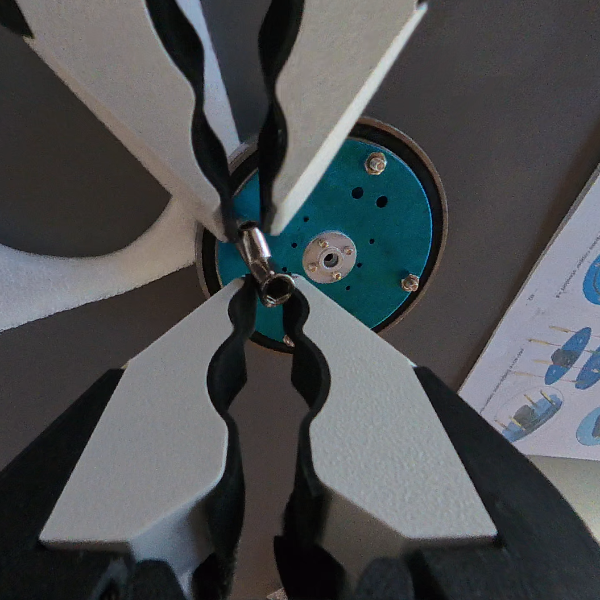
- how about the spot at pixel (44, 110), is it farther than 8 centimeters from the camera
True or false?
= True
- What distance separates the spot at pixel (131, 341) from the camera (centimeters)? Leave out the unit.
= 19.6
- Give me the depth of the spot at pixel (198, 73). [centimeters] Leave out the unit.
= 8.3
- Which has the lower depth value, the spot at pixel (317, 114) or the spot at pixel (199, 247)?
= spot at pixel (317, 114)
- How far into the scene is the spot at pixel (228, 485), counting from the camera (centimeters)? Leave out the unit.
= 7.1
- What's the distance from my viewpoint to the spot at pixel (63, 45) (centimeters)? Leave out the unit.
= 7.1
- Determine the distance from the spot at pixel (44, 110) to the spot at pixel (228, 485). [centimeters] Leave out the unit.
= 13.9
